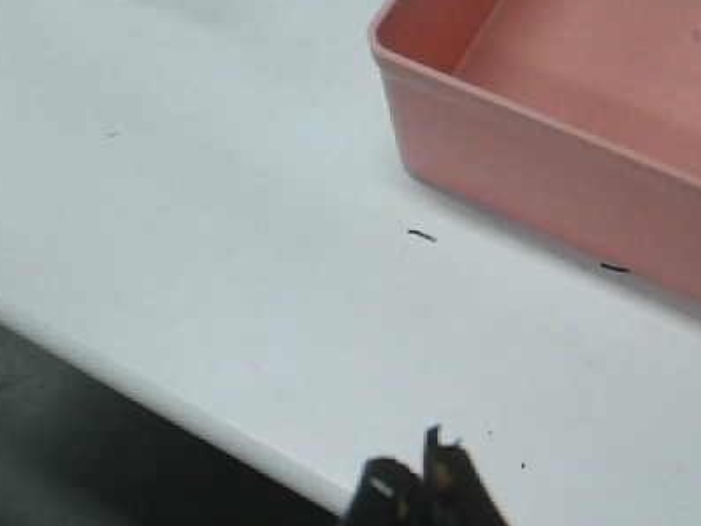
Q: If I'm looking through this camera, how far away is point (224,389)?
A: ~41.1 cm
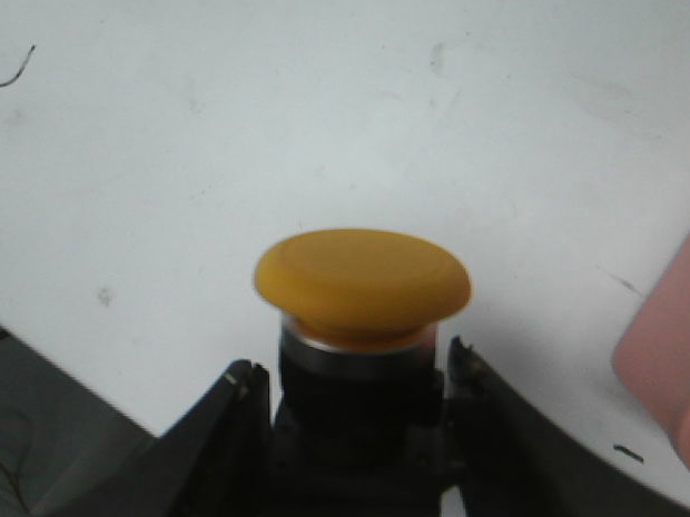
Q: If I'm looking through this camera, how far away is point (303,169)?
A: ~29.5 cm
